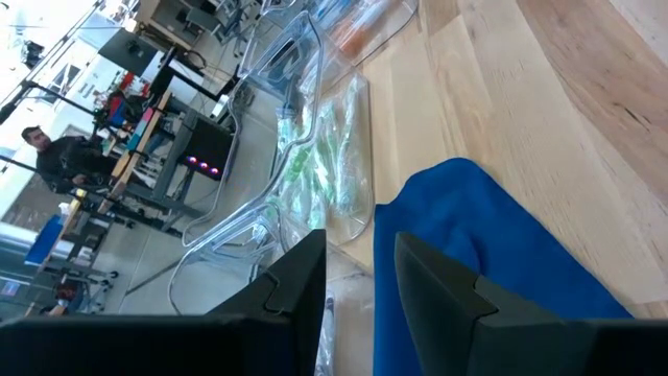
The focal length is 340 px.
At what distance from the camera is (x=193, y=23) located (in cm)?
543.4

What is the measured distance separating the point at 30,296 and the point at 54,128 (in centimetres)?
195.8

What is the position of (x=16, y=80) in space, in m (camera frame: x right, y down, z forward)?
(-3.439, -1.183, 3.593)

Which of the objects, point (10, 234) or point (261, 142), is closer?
point (261, 142)

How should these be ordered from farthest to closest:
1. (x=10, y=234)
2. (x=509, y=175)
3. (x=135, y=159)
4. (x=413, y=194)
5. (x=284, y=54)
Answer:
(x=10, y=234)
(x=135, y=159)
(x=284, y=54)
(x=413, y=194)
(x=509, y=175)

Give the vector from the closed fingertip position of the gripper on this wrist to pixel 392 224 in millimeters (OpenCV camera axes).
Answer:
(35, 7, 163)

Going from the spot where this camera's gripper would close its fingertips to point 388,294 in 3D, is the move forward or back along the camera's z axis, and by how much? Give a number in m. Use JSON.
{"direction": "forward", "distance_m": 0.127}

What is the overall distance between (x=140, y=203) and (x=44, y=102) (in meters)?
1.600

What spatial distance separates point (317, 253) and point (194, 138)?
3772mm

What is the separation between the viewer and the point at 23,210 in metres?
3.741

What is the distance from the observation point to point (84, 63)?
3.855 m

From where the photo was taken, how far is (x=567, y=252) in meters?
0.178

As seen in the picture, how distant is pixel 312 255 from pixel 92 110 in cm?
458.8

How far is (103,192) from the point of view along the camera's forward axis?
11.002 feet

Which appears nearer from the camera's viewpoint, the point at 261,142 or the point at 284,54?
the point at 284,54

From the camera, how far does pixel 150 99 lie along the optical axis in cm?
379.2

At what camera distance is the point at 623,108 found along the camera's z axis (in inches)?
7.45

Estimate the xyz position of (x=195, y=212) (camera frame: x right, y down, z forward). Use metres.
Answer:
(-1.510, 0.229, 3.616)

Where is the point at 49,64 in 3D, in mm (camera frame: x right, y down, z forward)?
(-3171, -1403, 3692)

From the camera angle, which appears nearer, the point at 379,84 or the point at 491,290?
the point at 491,290

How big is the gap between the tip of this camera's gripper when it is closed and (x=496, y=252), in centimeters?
13.2

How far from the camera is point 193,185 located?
3854 mm

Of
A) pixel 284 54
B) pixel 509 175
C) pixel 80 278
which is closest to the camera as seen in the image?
pixel 509 175

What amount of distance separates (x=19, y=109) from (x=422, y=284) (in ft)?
15.942

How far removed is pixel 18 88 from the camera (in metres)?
3.569

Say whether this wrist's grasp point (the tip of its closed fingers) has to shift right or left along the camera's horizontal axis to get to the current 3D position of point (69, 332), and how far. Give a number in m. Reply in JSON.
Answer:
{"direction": "left", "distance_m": 0.037}

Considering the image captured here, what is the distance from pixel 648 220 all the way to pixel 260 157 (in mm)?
3184
